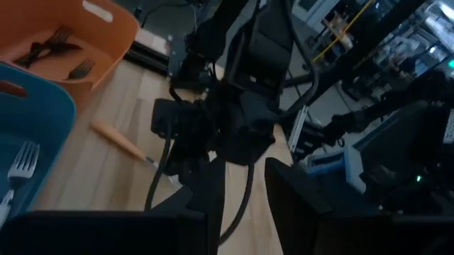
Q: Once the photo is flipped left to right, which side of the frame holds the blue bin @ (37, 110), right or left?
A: right
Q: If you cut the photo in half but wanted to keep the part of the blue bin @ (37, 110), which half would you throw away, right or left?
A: right
